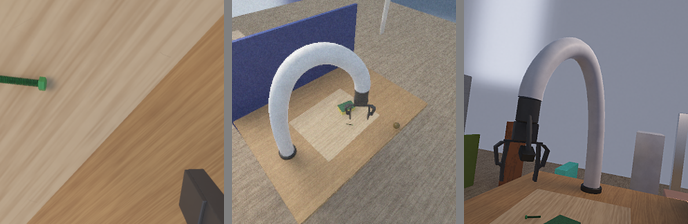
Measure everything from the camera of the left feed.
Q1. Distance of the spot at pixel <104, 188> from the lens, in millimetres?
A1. I'd say 218 mm.

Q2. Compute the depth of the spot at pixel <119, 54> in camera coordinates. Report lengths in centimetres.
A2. Somewhere near 17.6 cm.

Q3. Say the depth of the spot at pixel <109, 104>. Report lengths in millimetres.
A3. About 189 mm from the camera.

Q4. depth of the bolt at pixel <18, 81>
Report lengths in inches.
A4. 6.6 in or so.

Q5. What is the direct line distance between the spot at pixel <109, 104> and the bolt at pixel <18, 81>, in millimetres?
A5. Close to 72 mm.

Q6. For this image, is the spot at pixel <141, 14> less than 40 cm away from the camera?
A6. Yes

